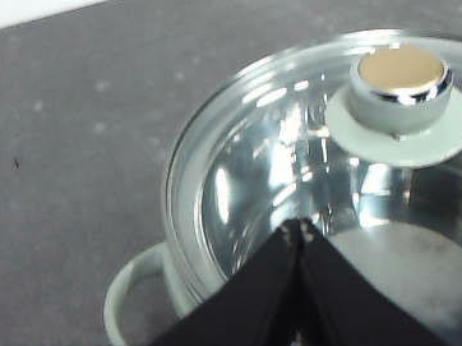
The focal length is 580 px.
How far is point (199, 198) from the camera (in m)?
0.304
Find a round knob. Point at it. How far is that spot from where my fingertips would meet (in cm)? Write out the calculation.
Where the fingertips would meet: pixel (296, 238), depth: about 13.3 cm
Round knob: pixel (402, 82), depth: about 25.0 cm
Forward = object depth - fingertip depth = 25.0 - 13.3 = 11.7 cm
Right of the fingertips: about 4.6 cm
Down from the fingertips: about -4.4 cm
Straight-line distance = sqrt(forward^2 + right^2 + down^2) = sqrt(11.7^2 + 4.6^2 + (-4.4)^2) = 13.3 cm
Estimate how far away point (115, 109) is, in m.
0.575
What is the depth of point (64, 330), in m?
0.390
